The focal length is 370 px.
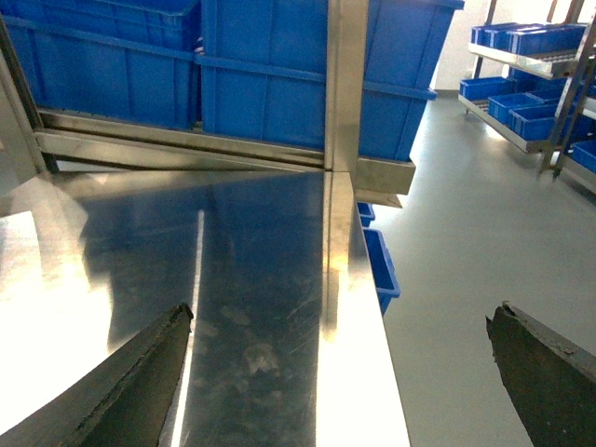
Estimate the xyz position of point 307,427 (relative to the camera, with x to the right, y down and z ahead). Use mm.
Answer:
(3, 152, 288)

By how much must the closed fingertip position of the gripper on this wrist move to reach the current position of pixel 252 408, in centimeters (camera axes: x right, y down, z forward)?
(-5.1, 12.1, 20.2)

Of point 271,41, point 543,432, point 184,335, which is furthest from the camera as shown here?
point 271,41

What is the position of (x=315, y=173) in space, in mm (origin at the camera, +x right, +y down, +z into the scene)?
(22, -116, 736)

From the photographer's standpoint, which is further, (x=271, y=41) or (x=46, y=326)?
(x=271, y=41)

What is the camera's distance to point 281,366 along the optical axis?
33.8cm

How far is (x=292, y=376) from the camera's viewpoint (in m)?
0.329

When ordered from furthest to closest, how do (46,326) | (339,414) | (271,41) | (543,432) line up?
1. (271,41)
2. (46,326)
3. (339,414)
4. (543,432)

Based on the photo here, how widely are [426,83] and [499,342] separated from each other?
2.384ft

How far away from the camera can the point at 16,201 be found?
624 millimetres

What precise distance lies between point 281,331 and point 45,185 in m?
0.574

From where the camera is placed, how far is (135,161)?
0.748 meters

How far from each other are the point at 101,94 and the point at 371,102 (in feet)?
1.909

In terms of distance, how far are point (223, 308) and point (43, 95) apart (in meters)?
0.753

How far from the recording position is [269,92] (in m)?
0.746

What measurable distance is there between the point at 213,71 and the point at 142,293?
0.492 metres

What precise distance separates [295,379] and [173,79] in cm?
70.2

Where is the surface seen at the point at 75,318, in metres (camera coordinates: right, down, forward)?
(-0.239, 0.090, 0.389)

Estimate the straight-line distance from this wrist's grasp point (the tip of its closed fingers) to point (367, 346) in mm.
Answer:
277

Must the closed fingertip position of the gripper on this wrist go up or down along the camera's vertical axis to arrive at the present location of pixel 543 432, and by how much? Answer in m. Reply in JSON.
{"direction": "down", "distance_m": 0.020}

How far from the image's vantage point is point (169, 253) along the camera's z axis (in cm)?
49.3

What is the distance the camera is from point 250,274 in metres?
0.457

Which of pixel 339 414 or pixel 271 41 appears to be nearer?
pixel 339 414

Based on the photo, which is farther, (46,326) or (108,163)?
(108,163)

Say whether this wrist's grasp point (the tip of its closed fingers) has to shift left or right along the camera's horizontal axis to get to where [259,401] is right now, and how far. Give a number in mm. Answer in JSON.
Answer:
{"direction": "left", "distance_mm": 46}

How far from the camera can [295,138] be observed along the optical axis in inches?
31.23

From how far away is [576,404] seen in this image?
70mm
